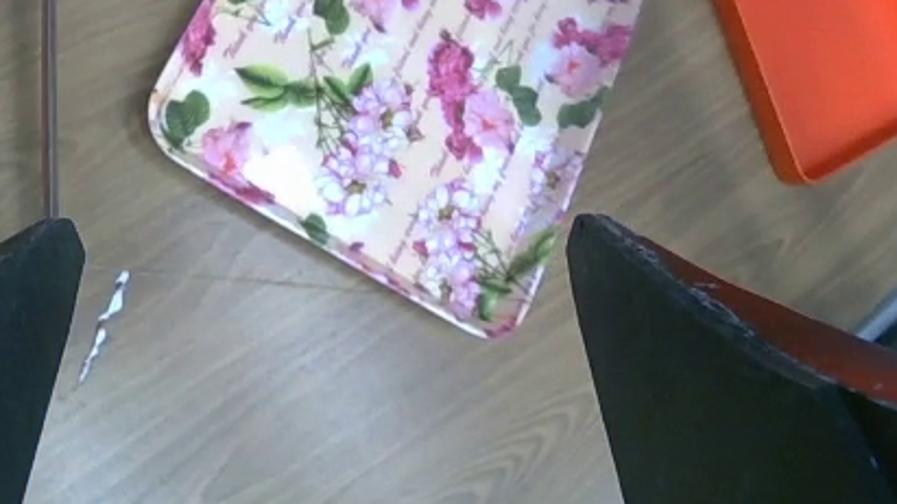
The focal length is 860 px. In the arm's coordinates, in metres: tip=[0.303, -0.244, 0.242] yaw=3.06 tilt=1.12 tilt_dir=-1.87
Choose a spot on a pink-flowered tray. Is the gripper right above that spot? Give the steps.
Pink-flowered tray: pixel (389, 75)
Where the gripper would land: (104, 278)
Error right in the picture: about 0.136 m
Error up in the picture: about 0.102 m
Picture right, in the arm's axes = (cos(yaw), sin(yaw)) = (cos(3.06), sin(3.06)) = (-0.997, 0.082)
Picture up, in the arm's axes = (-sin(yaw), cos(yaw)) = (-0.082, -0.997)
Move = error right * picture right + error up * picture up = 0.136 * (-0.997, 0.082) + 0.102 * (-0.082, -0.997) = (-0.144, -0.091) m
Goal = tip + move = (0.303, -0.244) + (-0.144, -0.091) = (0.159, -0.335) m
Length of the move = sqrt((-0.144)^2 + (-0.091)^2) = 0.170 m
Lined up (within 0.02 m)? 0.170 >= 0.02, so no
